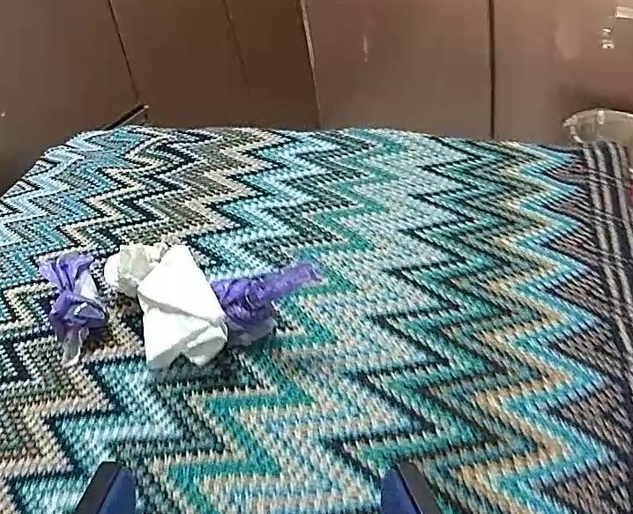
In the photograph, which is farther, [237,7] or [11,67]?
[237,7]

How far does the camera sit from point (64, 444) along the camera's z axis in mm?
258

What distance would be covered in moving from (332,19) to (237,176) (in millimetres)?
919

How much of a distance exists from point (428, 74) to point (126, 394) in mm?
1121

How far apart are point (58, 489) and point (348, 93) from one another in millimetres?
1242

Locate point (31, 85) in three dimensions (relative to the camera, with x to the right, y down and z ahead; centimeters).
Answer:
(-35.8, -23.5, 61.0)

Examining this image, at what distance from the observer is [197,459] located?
9.63 inches

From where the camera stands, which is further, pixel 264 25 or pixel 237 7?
pixel 264 25

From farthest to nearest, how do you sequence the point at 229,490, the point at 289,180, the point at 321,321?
the point at 289,180, the point at 321,321, the point at 229,490

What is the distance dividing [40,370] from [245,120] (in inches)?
34.10

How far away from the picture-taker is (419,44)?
3.851 ft

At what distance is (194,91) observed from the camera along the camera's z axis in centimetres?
92.6

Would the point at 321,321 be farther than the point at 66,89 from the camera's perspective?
No

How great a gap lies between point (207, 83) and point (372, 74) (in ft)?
1.557

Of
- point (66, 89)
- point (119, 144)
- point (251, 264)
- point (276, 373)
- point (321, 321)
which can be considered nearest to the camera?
point (276, 373)

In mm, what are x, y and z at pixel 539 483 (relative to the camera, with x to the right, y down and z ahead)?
(102, 96, 212)

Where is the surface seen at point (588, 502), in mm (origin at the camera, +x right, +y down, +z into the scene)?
(123, 102, 200)

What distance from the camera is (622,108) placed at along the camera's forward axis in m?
1.036

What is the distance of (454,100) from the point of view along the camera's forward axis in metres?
1.223

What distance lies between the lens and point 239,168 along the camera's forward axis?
467 millimetres

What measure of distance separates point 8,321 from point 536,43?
111.7 cm

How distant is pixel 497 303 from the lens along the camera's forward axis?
1.003 feet

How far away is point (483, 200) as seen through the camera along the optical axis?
38.9 cm
